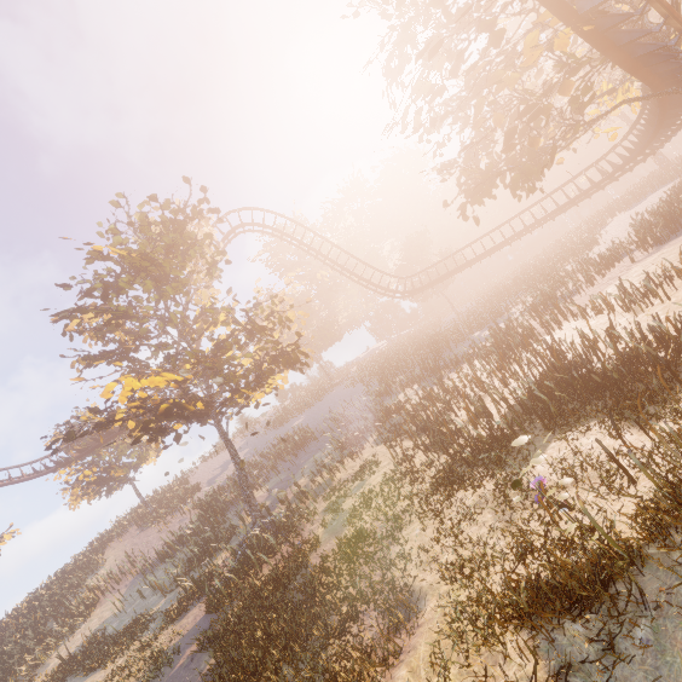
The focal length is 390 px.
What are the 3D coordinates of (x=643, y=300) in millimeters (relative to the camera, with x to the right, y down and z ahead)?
(11322, -1486, 14142)

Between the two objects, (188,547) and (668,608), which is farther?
(188,547)

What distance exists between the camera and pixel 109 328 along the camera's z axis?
17031 mm

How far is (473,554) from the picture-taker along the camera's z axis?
28.3 feet

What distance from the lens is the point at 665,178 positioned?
36.6 m

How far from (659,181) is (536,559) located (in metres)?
45.2

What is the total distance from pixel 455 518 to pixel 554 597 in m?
4.92

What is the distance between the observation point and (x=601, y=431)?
9.69 meters

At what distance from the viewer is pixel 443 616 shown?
7110 mm

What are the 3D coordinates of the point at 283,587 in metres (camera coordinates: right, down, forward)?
(-1.82, 7.88, 12.17)

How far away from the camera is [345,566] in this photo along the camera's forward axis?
36.7 ft

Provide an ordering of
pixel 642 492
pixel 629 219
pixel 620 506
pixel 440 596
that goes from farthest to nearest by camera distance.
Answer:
pixel 629 219 > pixel 440 596 > pixel 620 506 > pixel 642 492

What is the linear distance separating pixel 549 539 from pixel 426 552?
324 centimetres

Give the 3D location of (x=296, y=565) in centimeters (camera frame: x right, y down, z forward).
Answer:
(-151, 777, 1316)

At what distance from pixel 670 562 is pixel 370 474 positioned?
12483mm

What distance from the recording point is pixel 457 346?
1178 inches

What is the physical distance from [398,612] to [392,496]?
5.37m

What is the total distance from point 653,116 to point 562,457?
20.7 m

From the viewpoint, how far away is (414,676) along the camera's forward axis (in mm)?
6278

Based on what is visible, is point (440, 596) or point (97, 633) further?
point (97, 633)

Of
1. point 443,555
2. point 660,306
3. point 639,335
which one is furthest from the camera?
point 660,306

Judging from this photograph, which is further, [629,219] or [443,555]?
[629,219]

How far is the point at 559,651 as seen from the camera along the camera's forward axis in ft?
16.2
